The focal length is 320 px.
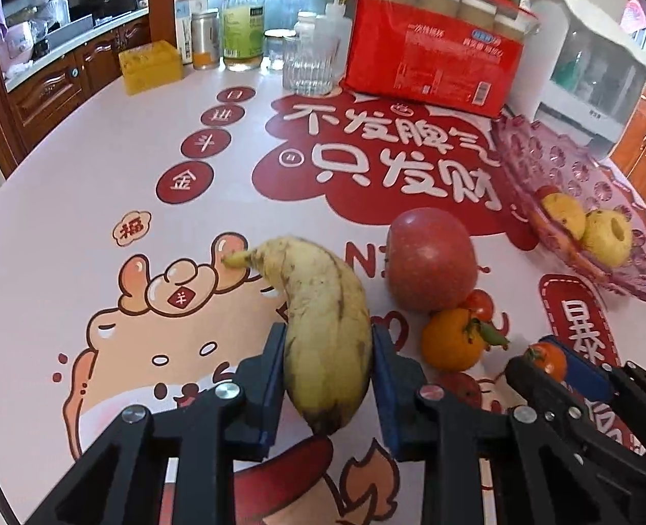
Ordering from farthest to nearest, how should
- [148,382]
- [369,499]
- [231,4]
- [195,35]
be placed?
[195,35] → [231,4] → [148,382] → [369,499]

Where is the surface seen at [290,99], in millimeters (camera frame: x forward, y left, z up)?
(390, 46, 224)

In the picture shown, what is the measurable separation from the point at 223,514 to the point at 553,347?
17.1 centimetres

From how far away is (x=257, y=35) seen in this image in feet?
1.365

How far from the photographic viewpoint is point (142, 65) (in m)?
0.370

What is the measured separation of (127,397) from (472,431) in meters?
0.183

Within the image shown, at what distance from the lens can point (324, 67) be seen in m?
0.396

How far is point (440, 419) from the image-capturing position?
0.068 meters

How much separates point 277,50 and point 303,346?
517mm

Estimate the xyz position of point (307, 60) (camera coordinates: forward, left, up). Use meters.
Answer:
(0.387, 0.022, 0.291)

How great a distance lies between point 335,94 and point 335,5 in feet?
0.561

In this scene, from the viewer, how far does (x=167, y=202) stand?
0.817ft

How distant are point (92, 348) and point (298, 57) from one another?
0.436m

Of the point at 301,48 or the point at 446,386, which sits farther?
the point at 301,48

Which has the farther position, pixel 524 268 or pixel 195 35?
pixel 195 35

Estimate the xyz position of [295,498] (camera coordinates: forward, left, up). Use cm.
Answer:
(13.2, 1.5, -12.5)

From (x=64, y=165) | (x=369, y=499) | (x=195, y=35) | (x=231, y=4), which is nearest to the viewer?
(x=369, y=499)

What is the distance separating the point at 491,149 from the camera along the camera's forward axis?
1.247 ft

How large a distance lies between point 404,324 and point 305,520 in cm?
13.9

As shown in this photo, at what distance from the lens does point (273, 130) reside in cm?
33.4

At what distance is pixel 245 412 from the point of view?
0.248ft

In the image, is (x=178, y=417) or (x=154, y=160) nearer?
(x=178, y=417)

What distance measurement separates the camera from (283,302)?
0.205 metres
